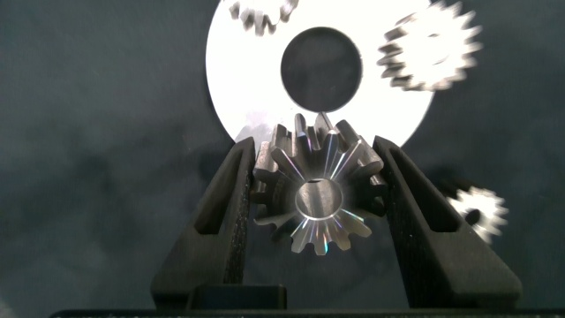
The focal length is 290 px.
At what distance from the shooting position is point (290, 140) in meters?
0.108

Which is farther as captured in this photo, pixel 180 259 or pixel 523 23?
pixel 523 23

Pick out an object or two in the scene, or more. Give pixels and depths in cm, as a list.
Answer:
- round disc (246,97): 17.3 cm
- small gear (430,46): 14.4 cm
- smaller gear (478,211): 18.0 cm
- larger gear (318,190): 10.8 cm

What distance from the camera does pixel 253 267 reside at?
0.211 metres

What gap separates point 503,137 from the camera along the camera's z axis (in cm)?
19.0

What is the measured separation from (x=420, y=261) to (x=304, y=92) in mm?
125

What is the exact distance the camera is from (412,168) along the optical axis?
9.7 cm

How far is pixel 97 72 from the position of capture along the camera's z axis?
0.173 metres

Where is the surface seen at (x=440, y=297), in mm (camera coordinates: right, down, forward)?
(36, 32, 66)

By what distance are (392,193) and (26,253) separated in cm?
25.2

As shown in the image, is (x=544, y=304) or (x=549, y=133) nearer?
(x=549, y=133)

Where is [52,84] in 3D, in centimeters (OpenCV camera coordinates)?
(-14.3, -4.6, 17.4)

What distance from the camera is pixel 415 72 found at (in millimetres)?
145

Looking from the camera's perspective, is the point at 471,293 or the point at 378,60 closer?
the point at 471,293

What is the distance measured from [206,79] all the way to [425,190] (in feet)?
0.456

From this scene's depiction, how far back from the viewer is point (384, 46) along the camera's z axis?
16.1 cm

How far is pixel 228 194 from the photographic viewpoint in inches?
3.59
